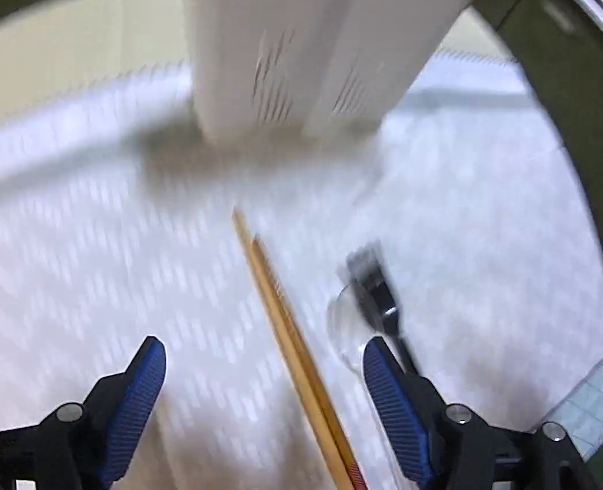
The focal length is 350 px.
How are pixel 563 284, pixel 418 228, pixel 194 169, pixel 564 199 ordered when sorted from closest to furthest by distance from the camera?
pixel 194 169, pixel 418 228, pixel 563 284, pixel 564 199

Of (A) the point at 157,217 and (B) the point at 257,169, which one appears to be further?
(B) the point at 257,169

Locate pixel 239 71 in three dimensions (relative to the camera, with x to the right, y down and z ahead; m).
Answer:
(-0.028, -0.085, 0.156)

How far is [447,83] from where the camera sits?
28.8 centimetres

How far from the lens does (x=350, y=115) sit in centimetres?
22.8

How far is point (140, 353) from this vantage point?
3.93 inches

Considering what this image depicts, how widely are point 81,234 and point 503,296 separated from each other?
11.63 inches

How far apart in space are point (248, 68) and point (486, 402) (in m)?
0.258

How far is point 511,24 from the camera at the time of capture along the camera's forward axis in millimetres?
587

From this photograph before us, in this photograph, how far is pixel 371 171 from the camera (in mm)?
239

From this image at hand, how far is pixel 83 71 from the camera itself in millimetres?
219

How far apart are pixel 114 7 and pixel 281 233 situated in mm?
274

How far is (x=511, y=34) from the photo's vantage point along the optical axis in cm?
60.7

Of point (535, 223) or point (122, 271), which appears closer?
point (122, 271)

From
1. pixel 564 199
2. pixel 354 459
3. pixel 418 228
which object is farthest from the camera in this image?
pixel 564 199

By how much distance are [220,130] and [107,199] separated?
0.083 meters

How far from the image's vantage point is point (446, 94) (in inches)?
11.12

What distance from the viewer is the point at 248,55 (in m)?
0.146

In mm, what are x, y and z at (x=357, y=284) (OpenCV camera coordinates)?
(34, 24, 214)

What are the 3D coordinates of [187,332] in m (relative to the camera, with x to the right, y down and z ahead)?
(-0.063, 0.049, 0.185)

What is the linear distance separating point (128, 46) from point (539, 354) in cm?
41.9

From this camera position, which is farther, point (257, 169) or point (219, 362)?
point (257, 169)

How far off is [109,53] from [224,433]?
11.53 inches
